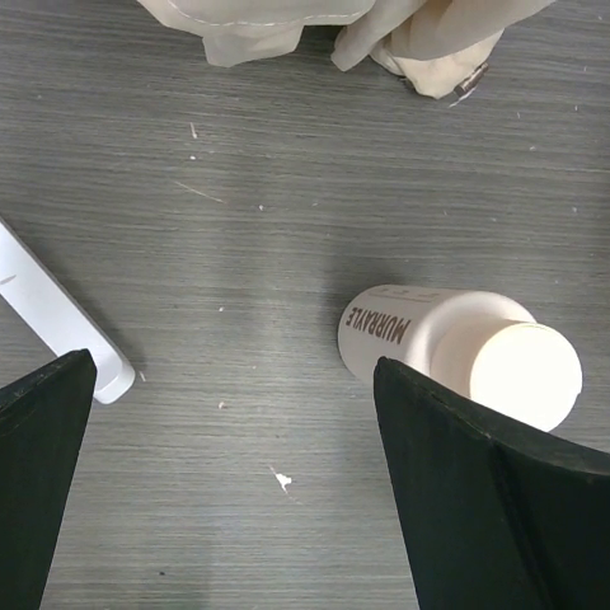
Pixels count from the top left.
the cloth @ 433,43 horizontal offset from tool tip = Right 8.7 centimeters
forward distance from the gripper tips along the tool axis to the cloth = 14.7 centimeters
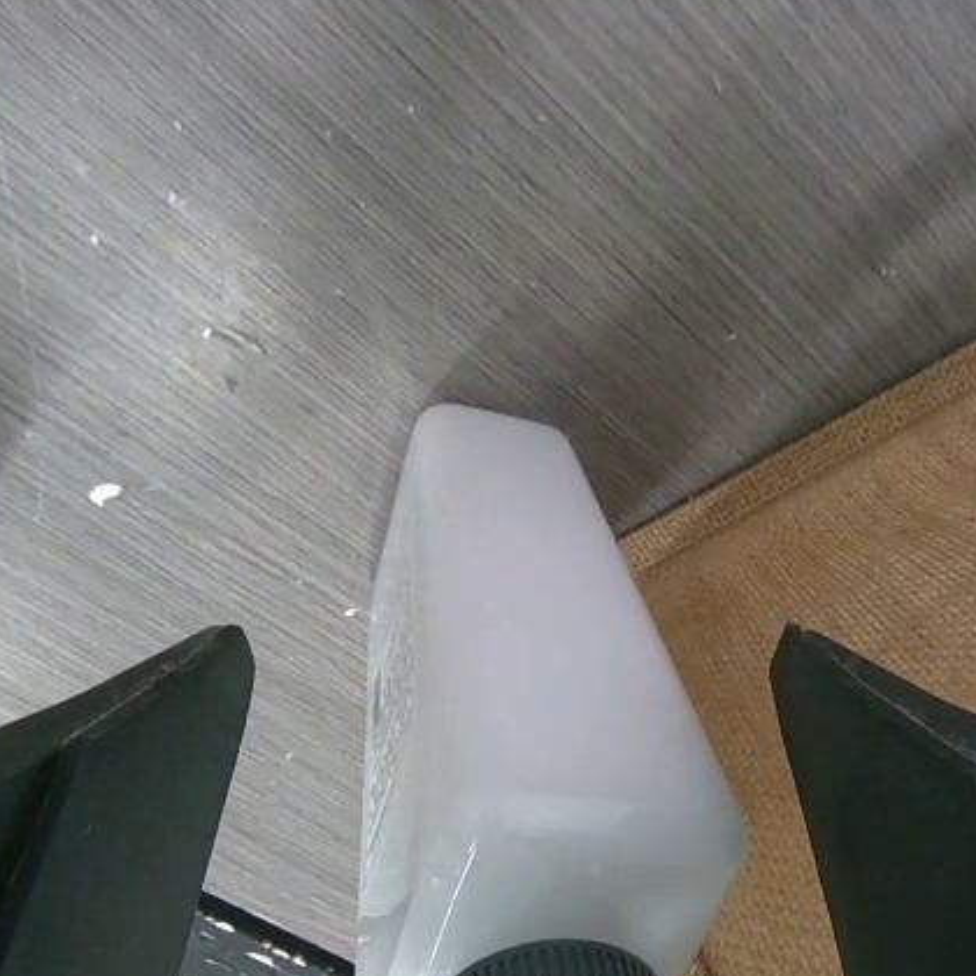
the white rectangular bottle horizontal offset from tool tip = Right 0.6 centimeters
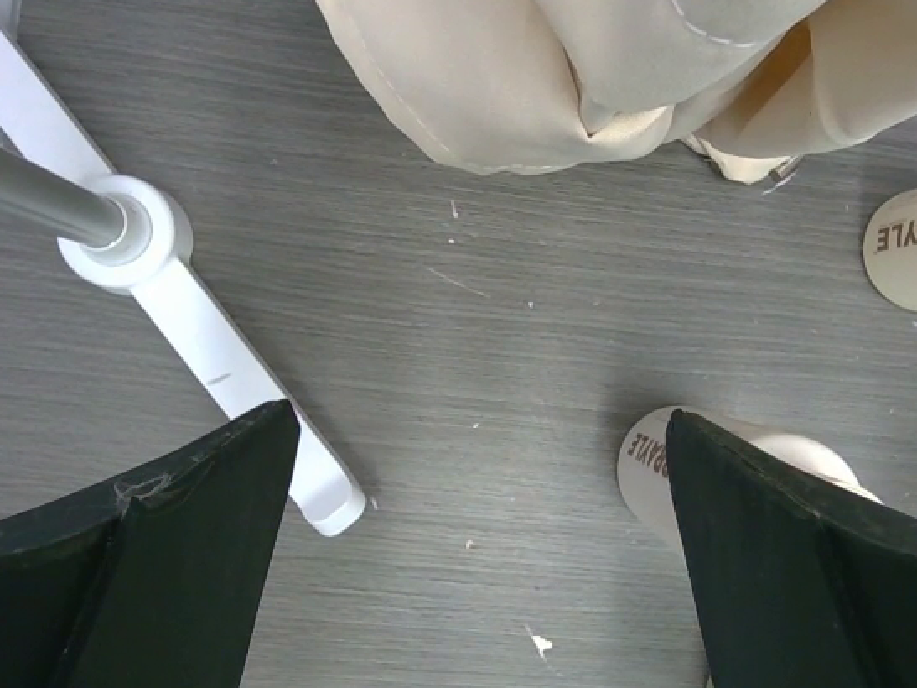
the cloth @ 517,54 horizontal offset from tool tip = Right 0.7 centimeters
